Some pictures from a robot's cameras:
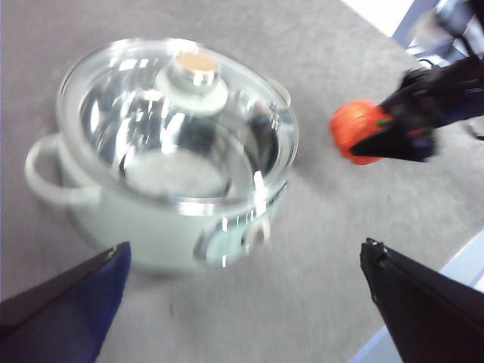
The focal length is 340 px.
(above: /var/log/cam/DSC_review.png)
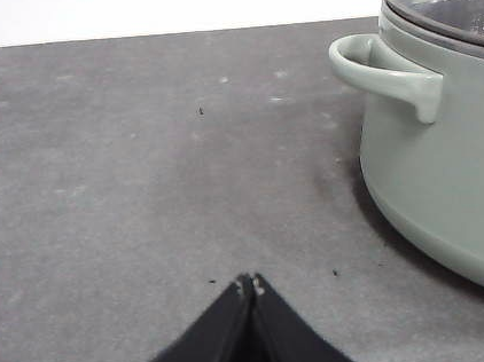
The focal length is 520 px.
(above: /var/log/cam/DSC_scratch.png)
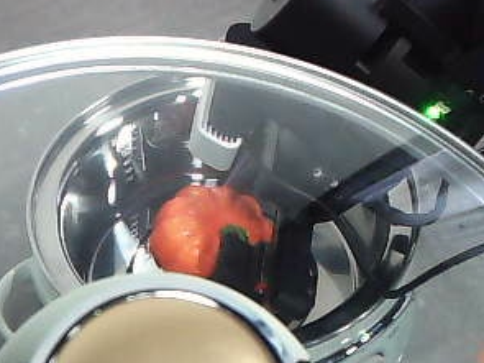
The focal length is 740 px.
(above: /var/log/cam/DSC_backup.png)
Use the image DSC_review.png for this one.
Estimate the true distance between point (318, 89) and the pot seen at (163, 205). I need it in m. 0.537
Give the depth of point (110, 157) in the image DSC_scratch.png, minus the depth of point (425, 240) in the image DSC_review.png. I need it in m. -0.086
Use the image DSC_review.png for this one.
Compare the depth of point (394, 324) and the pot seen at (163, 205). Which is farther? pot seen at (163, 205)
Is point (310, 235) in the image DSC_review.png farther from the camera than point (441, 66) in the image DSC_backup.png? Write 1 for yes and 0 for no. 1
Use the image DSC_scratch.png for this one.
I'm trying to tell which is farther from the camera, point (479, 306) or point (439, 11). point (439, 11)
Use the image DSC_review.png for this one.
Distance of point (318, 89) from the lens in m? 0.726
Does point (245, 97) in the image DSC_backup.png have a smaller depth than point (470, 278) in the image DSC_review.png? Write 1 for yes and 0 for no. 1
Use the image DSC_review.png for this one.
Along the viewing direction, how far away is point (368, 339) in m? 0.411
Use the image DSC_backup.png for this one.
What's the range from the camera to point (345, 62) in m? 0.341
